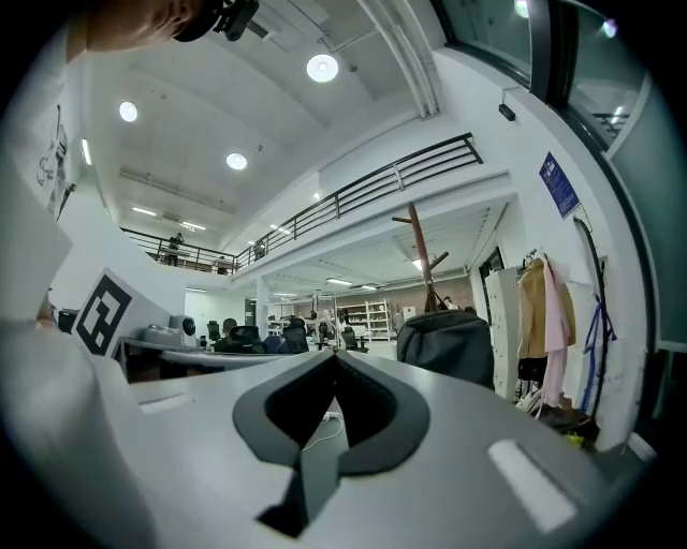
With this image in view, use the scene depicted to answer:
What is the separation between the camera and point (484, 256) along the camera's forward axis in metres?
3.754

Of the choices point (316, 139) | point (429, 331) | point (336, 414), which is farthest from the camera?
point (316, 139)

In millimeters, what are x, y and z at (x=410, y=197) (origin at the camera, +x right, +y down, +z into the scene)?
(945, -1023, 2016)

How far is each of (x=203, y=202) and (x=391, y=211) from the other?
7131mm

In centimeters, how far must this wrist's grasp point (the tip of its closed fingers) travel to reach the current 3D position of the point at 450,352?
44.7

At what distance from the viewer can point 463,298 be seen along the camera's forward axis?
5606mm

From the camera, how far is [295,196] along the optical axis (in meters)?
4.772

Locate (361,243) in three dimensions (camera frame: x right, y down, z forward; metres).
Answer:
(0.325, -0.474, 2.676)

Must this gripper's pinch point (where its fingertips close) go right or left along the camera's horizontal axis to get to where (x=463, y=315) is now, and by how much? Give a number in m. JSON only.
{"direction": "right", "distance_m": 0.386}

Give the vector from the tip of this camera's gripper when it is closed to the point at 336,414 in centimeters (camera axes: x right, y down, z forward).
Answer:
(-5.5, 163.7, 144.9)

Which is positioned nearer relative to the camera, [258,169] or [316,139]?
[316,139]

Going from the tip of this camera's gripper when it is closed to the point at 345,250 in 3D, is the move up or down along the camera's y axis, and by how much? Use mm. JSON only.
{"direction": "up", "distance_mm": 451}

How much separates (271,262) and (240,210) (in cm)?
387.8

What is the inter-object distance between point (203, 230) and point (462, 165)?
10.105 metres

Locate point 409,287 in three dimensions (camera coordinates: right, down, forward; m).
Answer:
(2.851, 0.667, 6.508)

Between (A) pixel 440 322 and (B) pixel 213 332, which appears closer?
(A) pixel 440 322

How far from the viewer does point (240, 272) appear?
4995mm

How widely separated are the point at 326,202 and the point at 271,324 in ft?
11.411

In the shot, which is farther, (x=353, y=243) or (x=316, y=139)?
(x=316, y=139)

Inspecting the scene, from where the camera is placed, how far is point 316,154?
368.2 centimetres

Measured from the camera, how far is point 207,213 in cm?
570.5

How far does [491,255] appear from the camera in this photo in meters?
3.677

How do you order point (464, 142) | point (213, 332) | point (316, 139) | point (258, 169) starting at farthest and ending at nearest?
point (213, 332)
point (258, 169)
point (316, 139)
point (464, 142)

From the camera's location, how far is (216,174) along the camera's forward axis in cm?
405.2

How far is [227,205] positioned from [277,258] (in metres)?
4.269

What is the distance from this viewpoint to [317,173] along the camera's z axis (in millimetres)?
4026

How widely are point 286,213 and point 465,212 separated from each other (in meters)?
5.401
